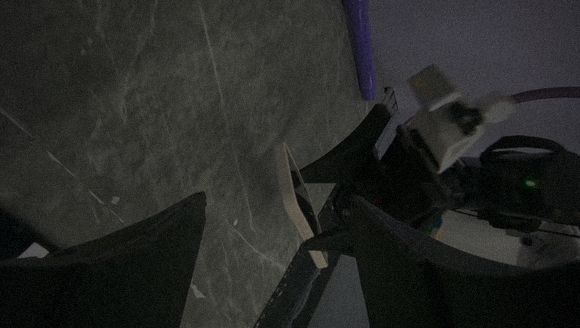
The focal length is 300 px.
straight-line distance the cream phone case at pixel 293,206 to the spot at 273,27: 10.8 inches
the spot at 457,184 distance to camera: 10.8 inches
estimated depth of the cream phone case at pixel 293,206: 9.1 inches
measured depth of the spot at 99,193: 9.5 inches
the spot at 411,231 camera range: 3.8 inches
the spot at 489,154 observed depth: 11.6 inches
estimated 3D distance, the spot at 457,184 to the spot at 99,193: 12.4 inches
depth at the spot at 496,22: 21.6 inches
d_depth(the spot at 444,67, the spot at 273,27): 9.9 inches
